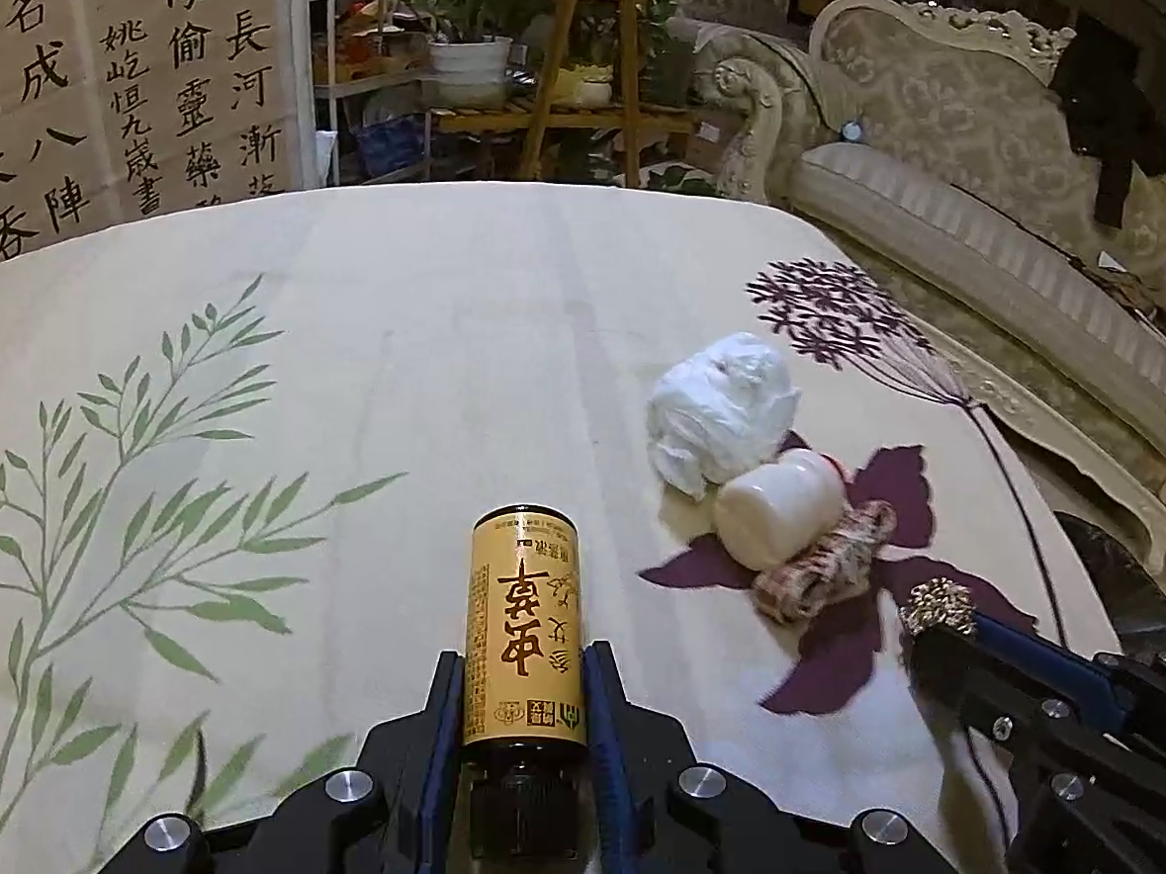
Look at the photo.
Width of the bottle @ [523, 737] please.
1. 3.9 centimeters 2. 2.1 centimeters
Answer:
2. 2.1 centimeters
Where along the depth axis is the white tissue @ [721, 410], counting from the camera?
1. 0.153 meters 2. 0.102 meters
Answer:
1. 0.153 meters
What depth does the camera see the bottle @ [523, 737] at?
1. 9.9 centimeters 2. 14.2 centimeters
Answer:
1. 9.9 centimeters
